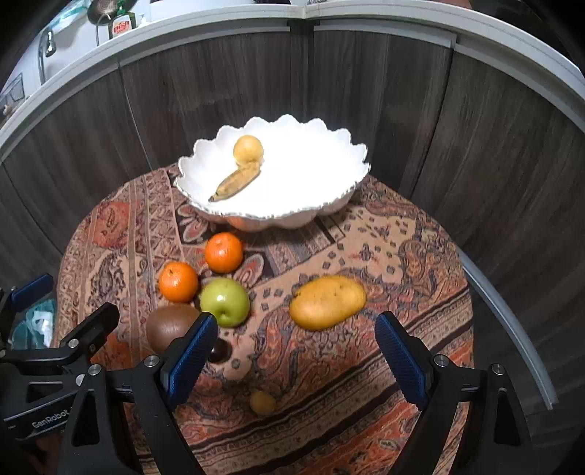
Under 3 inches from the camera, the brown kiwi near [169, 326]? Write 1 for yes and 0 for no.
0

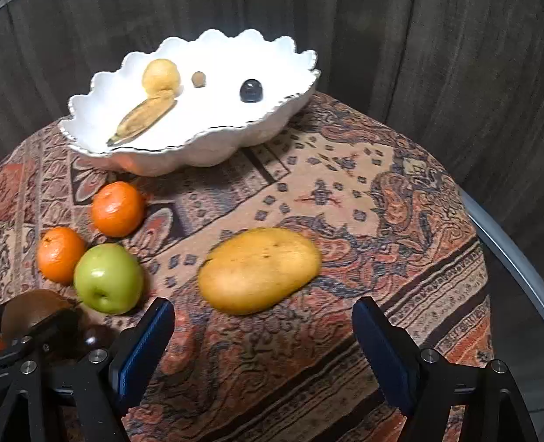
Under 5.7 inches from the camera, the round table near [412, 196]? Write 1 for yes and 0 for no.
0

